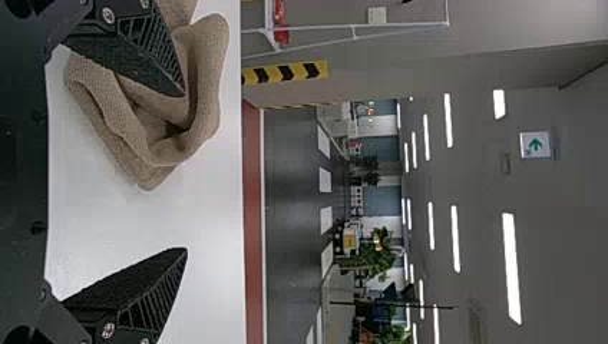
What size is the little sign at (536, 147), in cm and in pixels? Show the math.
Physical span ≈ 23.2 cm
Opposite edges: (536, 132), (536, 158)
Apparent span = 158 - 132 = 26 px
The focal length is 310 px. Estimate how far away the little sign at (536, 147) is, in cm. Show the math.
Distance from the camera = focal length × physical span / apparent span = 310 × 23.2 / 26 = 276.6 cm
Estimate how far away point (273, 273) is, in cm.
340.5
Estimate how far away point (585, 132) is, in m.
2.361
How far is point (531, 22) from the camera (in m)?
1.953
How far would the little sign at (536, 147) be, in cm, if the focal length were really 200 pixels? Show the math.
Distance from the camera = focal length × physical span / apparent span = 200 × 23.2 / 26 = 178.5 cm
